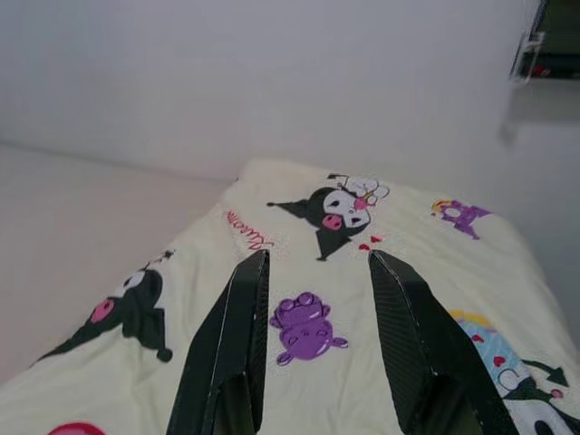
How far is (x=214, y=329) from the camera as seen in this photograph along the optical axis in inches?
2.96

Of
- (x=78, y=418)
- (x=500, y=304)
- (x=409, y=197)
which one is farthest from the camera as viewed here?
(x=409, y=197)

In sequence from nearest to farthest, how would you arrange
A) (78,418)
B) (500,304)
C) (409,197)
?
(78,418), (500,304), (409,197)

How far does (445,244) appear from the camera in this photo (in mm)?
652

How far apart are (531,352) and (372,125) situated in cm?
52.4

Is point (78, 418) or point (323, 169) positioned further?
point (323, 169)

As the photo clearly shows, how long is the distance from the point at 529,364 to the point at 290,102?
0.660m

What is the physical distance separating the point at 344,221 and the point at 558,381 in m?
0.410

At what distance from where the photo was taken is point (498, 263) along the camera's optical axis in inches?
23.51

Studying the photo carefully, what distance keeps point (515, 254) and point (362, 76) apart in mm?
457

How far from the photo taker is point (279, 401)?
16.45 inches

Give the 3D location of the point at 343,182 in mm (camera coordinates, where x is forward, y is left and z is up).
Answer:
(824, -119, 69)

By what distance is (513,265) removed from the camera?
59.0 cm

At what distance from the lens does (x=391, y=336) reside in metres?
0.088

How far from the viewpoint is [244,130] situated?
2.978ft

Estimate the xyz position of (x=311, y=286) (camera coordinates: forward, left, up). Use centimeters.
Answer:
(57.7, -3.3, -11.4)

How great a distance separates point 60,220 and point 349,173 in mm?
678

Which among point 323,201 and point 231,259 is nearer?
point 231,259

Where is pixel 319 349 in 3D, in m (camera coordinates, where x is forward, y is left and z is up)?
(0.476, -0.037, -0.175)

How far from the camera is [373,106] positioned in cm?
79.6

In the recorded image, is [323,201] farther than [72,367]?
Yes

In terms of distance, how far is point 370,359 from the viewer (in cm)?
45.9

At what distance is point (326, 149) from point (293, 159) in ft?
0.290
